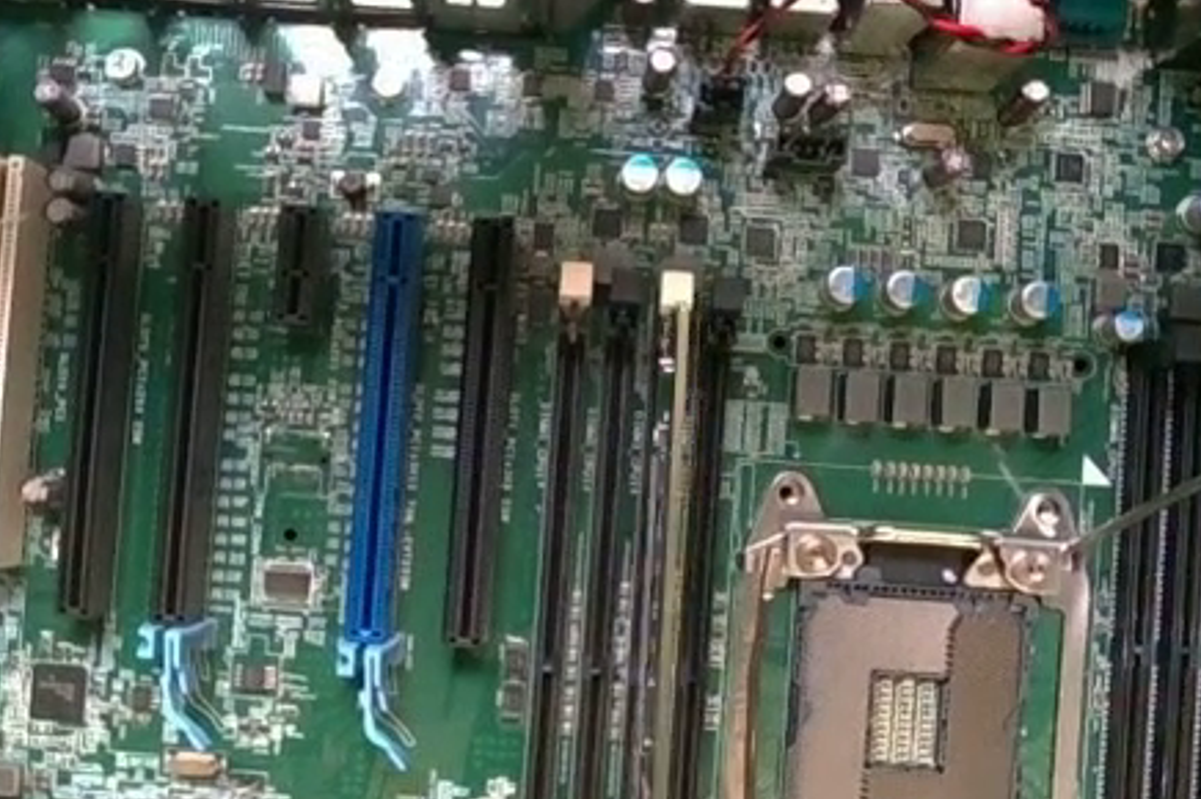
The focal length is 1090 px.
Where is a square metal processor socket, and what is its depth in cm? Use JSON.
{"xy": [896, 712], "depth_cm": 23.4}
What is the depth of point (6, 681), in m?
0.234
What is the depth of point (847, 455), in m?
0.236
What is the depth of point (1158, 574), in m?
0.235
